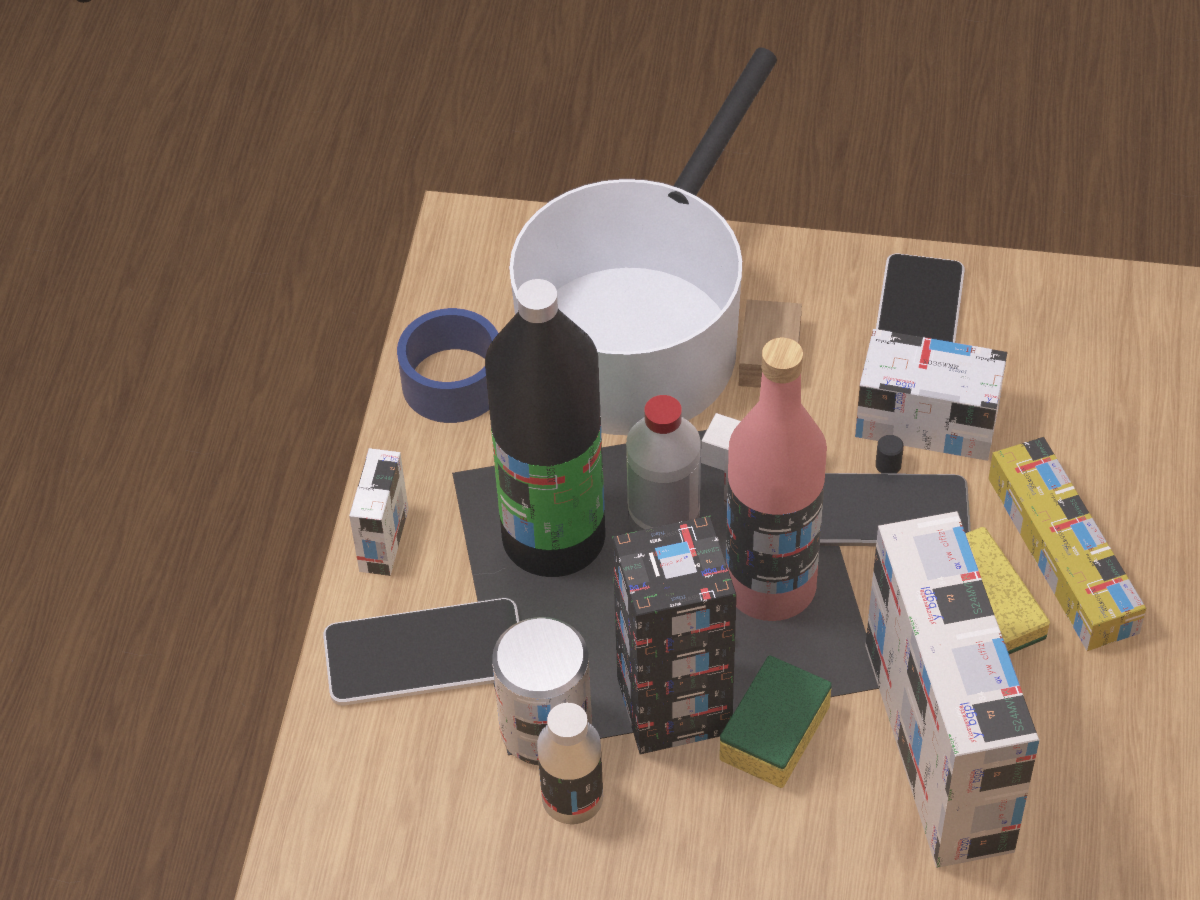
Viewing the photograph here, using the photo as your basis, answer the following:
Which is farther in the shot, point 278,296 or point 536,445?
point 278,296

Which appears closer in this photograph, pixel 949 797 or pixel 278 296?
pixel 949 797

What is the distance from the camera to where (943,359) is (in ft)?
7.057

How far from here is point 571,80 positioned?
354.5 cm

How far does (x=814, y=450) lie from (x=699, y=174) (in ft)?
1.285

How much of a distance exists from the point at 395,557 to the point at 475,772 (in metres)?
0.221

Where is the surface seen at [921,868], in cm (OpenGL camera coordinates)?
(24.7, -32.2, -194.2)

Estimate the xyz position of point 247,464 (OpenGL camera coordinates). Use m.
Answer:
(-0.440, -0.018, -3.150)

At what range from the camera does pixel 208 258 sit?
335.9 cm

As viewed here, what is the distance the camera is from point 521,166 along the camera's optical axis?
344.7cm

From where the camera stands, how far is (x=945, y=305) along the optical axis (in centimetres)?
227.3

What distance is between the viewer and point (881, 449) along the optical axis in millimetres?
2148

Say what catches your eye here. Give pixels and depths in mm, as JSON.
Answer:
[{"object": "bottle", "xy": [663, 466], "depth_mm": 2048}]

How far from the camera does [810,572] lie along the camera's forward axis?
80.71 inches

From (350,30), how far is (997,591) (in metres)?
1.841

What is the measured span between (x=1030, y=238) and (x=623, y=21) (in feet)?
2.253

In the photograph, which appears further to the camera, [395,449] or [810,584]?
[395,449]

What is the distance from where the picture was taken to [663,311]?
228.2cm
